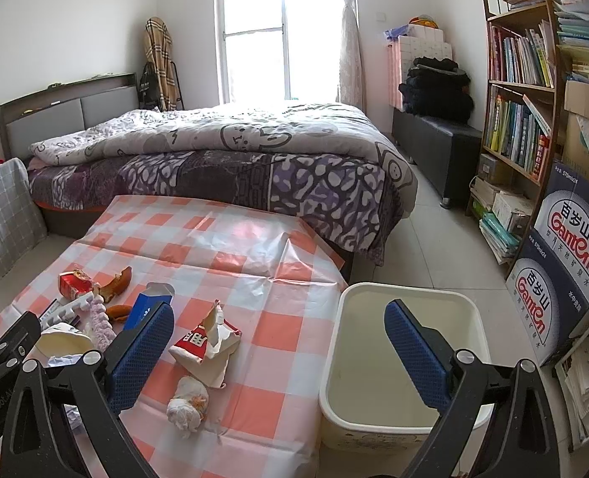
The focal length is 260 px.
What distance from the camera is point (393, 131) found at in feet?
7.32

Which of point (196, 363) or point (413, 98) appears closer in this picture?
point (196, 363)

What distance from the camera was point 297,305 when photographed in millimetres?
353

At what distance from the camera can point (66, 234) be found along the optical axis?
96.4 cm

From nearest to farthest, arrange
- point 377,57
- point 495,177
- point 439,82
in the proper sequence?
point 495,177
point 439,82
point 377,57

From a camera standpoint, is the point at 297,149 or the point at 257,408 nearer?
the point at 257,408

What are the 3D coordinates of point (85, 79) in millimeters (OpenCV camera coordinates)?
(-1745, -1346, 1308)

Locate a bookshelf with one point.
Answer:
(524, 117)

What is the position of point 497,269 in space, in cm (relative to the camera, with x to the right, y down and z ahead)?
(78.2, 12.2, 76.3)

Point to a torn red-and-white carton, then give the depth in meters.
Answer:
(208, 344), 0.248 meters

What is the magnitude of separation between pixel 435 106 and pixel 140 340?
1867 mm

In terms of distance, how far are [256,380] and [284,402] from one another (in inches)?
1.67

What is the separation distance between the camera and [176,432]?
0.19 metres

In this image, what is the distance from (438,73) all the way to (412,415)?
185.0cm

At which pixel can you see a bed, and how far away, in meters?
(239, 159), 0.635 meters

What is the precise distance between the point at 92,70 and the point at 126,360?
102.31 inches

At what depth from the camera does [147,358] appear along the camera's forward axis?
77 mm

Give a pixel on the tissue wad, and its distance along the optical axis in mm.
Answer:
(189, 404), 196 mm

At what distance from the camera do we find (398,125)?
200.2 cm

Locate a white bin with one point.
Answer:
[363,363]

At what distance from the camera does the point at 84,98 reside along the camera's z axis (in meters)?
1.32

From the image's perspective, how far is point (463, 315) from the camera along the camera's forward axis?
0.34 metres
